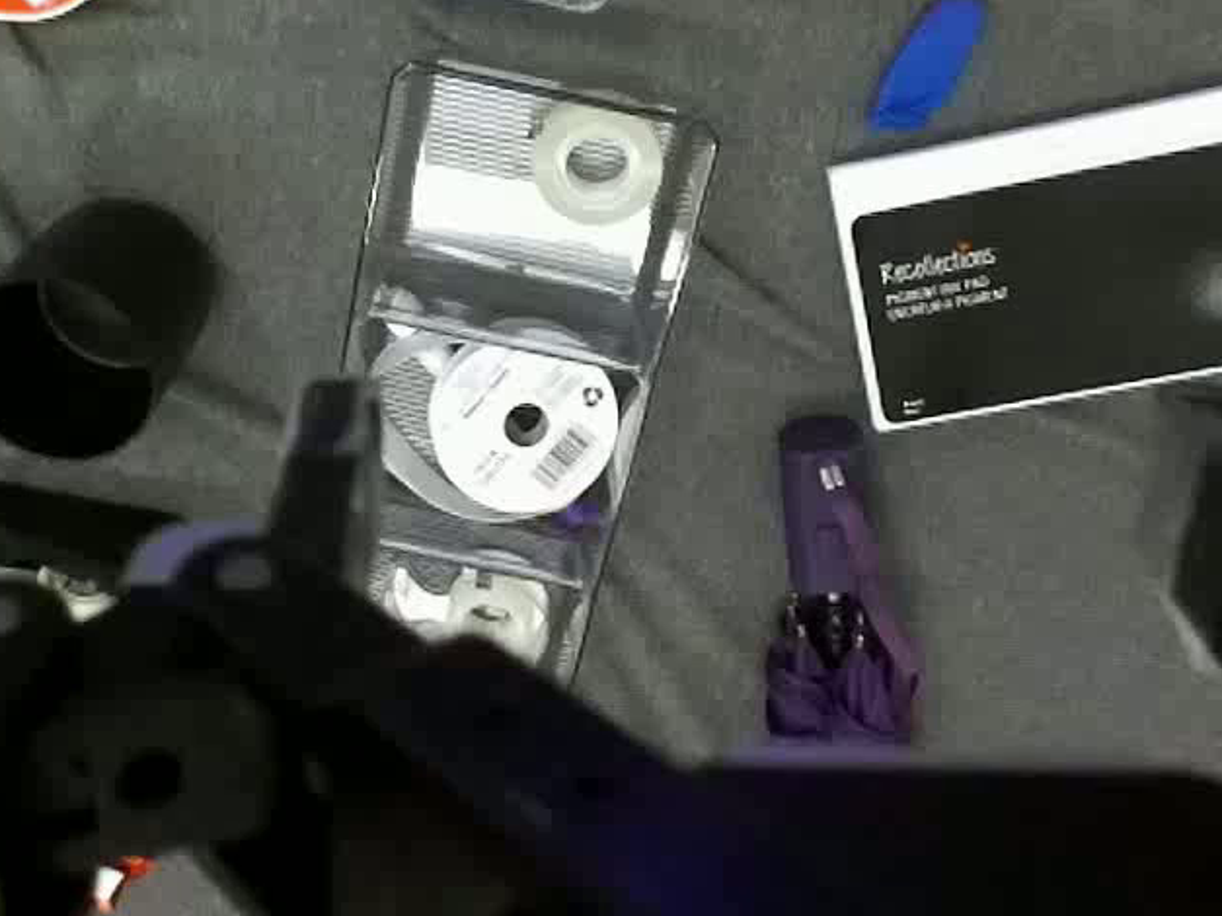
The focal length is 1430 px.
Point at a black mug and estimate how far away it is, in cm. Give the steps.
Position in the image: (59, 340)
Edges: (18, 257), (158, 398)
Size in the image = sqrt((158 - 18)^2 + (398 - 257)^2) = 199 px
Real size: about 8.2 cm
Depth = focal length * real size / size in the image = 1430 * 8.2 / 199 = 58.9 cm
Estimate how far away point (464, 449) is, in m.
0.640
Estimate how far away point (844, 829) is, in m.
0.088
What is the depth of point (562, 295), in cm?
63.9
